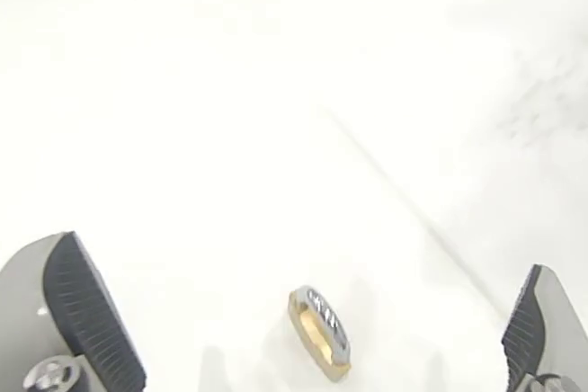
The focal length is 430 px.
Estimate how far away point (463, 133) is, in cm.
28.7
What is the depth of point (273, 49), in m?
0.306
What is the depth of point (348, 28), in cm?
31.9
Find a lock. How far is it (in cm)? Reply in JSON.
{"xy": [320, 331], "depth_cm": 21.0}
